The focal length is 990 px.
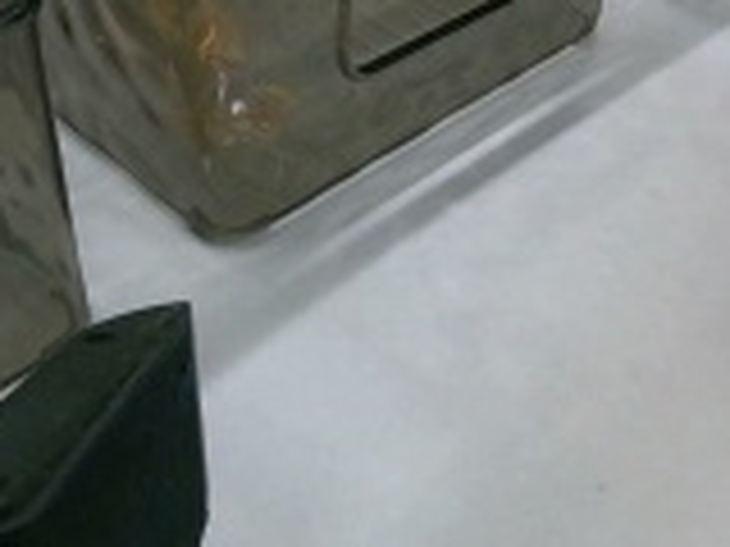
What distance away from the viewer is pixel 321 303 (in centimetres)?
21.9

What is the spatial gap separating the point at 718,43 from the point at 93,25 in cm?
19.3

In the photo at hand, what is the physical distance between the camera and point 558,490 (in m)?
0.188

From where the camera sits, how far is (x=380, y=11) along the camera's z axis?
0.297m

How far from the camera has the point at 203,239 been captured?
0.755 feet

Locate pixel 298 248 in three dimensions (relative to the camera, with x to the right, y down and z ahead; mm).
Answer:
(-14, -6, 230)

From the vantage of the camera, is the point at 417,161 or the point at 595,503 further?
the point at 417,161

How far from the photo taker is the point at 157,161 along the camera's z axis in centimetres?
22.6

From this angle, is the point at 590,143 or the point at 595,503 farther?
the point at 590,143

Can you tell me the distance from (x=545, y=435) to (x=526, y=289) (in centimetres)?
4.1

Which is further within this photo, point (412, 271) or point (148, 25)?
point (412, 271)

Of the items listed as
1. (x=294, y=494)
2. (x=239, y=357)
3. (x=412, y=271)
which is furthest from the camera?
(x=412, y=271)

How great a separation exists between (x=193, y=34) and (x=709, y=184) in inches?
5.58

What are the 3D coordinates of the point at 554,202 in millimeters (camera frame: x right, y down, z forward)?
(48, -18, 247)

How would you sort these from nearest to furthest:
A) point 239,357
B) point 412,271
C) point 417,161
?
point 239,357 < point 412,271 < point 417,161

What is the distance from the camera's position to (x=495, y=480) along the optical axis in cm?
18.9

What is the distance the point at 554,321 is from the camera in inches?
8.61

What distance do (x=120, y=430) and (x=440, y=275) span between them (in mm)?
151

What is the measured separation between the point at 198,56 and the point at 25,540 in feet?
0.456

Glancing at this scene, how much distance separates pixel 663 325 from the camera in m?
0.220

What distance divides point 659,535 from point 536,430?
0.104ft

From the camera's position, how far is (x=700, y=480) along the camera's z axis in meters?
0.191

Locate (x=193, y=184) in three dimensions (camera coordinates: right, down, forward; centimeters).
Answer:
(-3.6, -1.9, 22.0)
